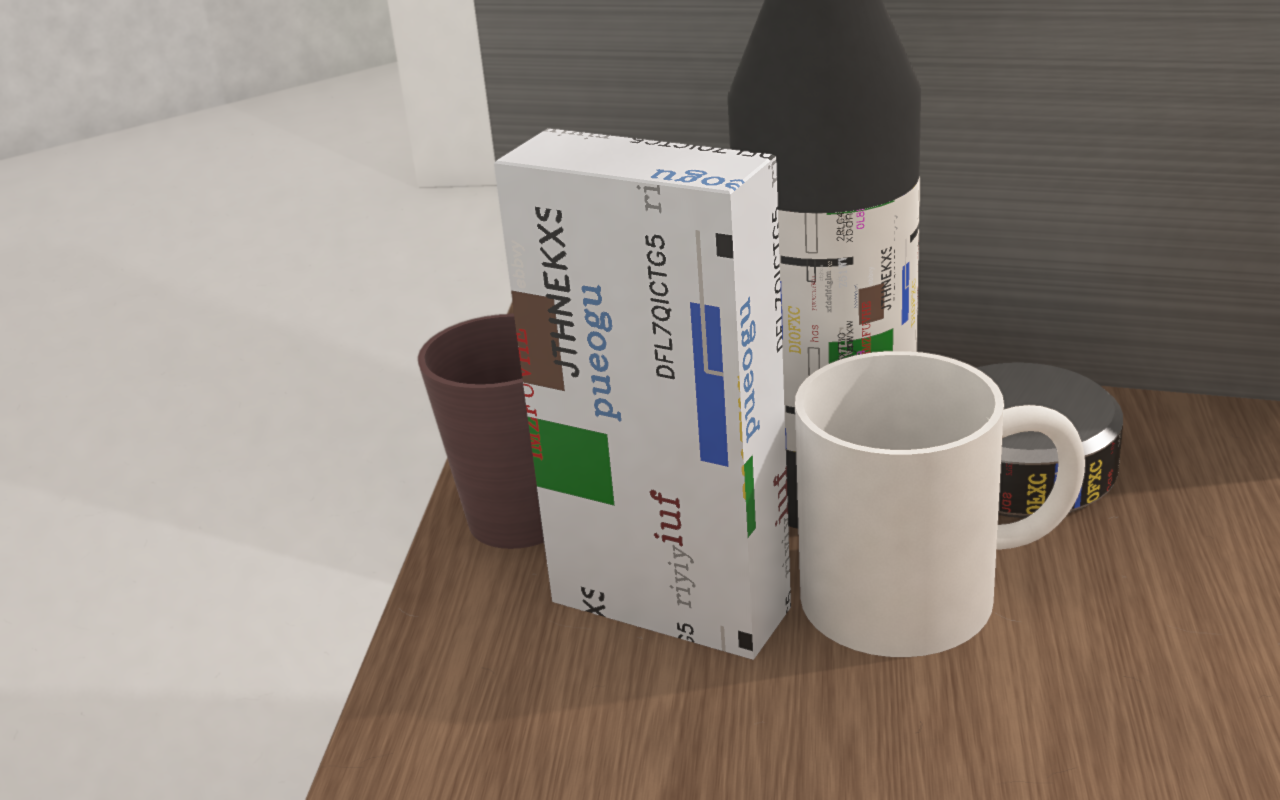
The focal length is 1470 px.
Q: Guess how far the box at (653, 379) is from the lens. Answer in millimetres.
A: 529 mm
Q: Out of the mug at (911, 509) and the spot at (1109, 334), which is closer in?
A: the mug at (911, 509)
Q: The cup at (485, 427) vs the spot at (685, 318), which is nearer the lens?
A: the spot at (685, 318)
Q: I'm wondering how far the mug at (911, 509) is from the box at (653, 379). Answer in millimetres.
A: 105 mm
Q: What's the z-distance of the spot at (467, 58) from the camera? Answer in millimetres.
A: 2938 mm
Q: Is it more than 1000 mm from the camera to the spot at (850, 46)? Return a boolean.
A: false
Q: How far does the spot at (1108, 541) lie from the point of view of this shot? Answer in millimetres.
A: 621 mm
